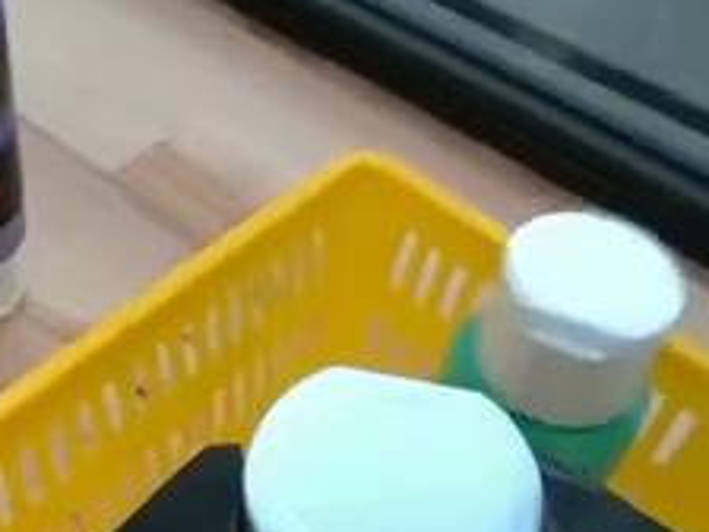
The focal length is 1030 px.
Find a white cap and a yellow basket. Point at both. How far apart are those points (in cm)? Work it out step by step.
White cap: at (583, 305), depth ≈ 14.9 cm
Yellow basket: at (346, 280), depth ≈ 24.6 cm
Difference in the image plane ≈ 2.9 cm
Depth difference = 24.6 - 14.9 = 9.7 cm
Straight-line distance = sqrt(difference in the image plane^2 + depth difference^2) = sqrt(2.9^2 + 9.7^2) = 10.1 cm
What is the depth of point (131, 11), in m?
0.368
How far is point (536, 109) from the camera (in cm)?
32.7
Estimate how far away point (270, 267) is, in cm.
22.4
